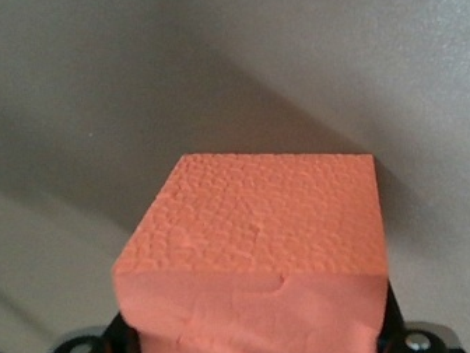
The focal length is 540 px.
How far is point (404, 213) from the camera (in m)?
0.175
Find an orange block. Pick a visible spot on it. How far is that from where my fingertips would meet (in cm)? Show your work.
Where the fingertips would meet: pixel (267, 296), depth ≈ 16.4 cm
Orange block: pixel (251, 271), depth ≈ 11.8 cm
Ahead = object depth - fingertip depth = 11.8 - 16.4 = -4.6 cm
Right of the fingertips ≈ 0.0 cm
Down from the fingertips ≈ -2.2 cm
Straight-line distance = √(ahead² + right² + down²) = √((-4.6)² + 0.0² + (-2.2)²) = 5.1 cm
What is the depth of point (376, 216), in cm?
13.7
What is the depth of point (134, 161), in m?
0.180
